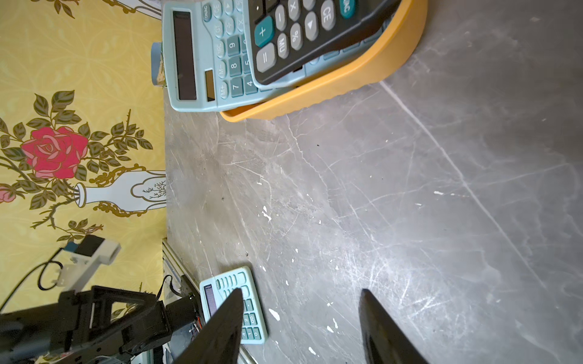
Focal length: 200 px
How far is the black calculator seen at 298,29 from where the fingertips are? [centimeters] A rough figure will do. about 17 centimeters
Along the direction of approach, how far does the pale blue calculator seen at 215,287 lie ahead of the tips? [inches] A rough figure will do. about 8 inches
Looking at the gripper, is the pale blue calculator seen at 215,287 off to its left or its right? left
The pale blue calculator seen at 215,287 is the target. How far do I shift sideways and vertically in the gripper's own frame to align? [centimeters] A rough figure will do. left 16 centimeters, down 27 centimeters
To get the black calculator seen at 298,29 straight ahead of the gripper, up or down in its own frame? up
